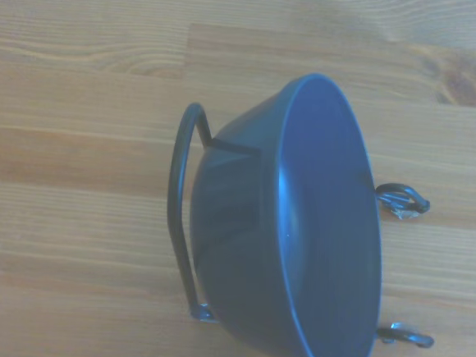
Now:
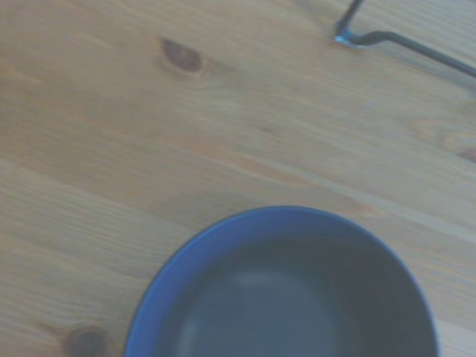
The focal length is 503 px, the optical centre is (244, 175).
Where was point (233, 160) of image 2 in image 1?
out of view
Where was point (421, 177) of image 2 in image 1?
out of view
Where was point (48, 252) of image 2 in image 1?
out of view
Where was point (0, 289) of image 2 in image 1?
out of view
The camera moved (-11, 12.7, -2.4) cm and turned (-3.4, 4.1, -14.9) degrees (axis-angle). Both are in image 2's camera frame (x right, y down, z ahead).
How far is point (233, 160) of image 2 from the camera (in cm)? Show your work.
Same point in image 1: out of view, so can't triangulate
Estimated depth: about 26.3 cm
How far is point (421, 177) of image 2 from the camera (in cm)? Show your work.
Same point in image 1: out of view, so can't triangulate
Estimated depth: about 27.9 cm
